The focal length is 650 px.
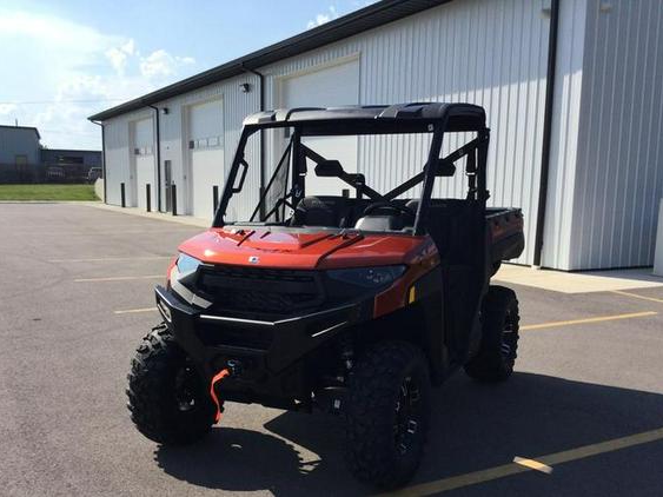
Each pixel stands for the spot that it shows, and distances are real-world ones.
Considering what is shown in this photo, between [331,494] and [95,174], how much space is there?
64.3m

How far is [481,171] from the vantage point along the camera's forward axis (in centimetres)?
451

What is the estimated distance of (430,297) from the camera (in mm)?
3512

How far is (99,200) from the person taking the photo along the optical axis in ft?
131

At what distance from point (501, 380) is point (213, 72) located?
18.5 metres

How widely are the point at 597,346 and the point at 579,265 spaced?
193 inches

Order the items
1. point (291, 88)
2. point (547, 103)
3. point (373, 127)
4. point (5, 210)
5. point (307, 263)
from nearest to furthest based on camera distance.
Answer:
point (307, 263) < point (373, 127) < point (547, 103) < point (291, 88) < point (5, 210)

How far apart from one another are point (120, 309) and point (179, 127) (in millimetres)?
19412

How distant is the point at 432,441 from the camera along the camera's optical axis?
3.99 metres

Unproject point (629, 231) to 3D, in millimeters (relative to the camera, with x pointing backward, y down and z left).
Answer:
(-11264, -299, -5222)

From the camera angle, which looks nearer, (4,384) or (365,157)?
(4,384)

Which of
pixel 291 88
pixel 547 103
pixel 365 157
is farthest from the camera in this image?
pixel 291 88

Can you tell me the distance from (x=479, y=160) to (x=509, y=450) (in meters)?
1.94

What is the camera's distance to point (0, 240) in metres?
15.5

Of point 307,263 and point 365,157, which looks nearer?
point 307,263

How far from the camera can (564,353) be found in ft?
19.6

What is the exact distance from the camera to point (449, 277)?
13.6 ft

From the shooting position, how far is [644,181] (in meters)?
11.3

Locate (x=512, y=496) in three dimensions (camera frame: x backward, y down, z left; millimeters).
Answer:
(-3297, 1269, -929)

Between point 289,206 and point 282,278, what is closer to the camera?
point 282,278

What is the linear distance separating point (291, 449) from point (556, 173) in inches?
330

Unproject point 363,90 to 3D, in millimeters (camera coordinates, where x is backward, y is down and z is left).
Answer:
(-15141, -3715, -746)

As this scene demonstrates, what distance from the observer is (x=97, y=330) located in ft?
22.2
